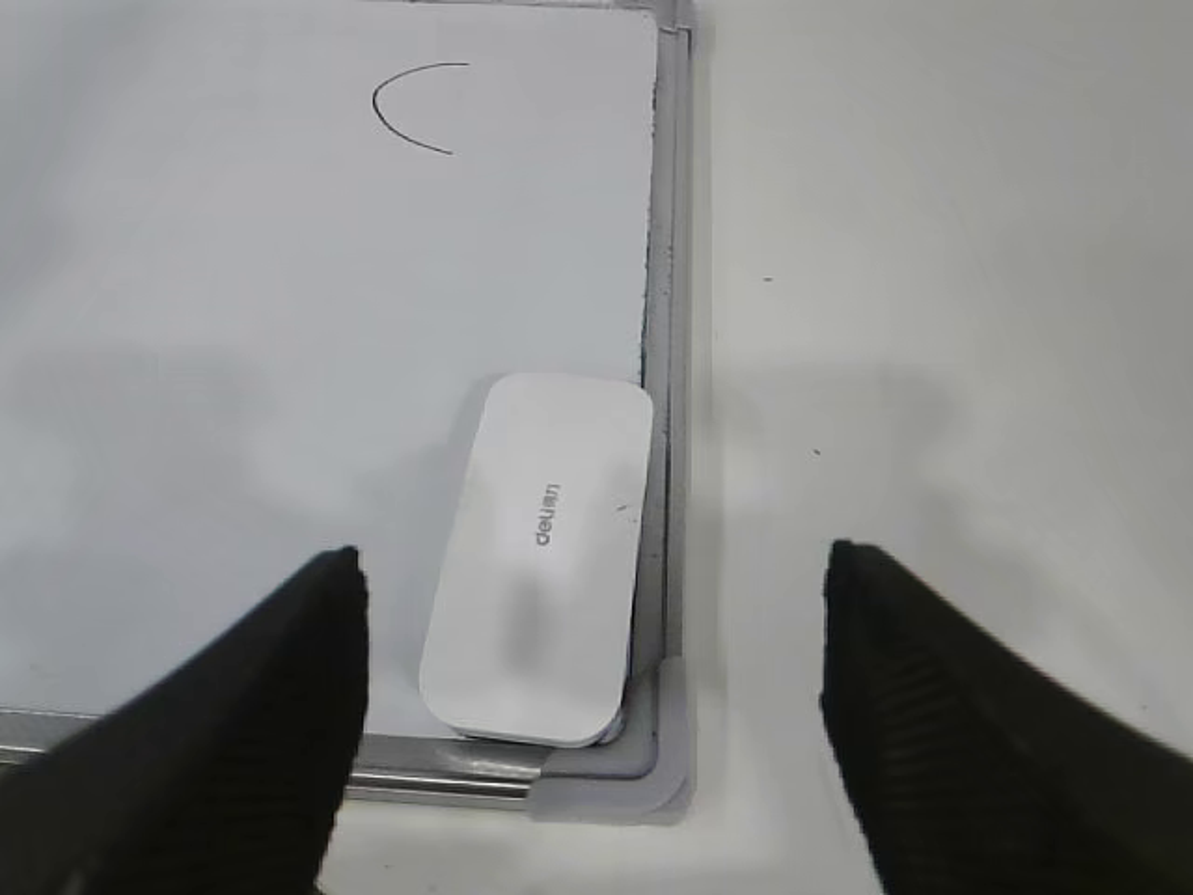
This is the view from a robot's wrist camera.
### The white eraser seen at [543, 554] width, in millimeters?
64

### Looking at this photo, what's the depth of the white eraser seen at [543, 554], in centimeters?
31

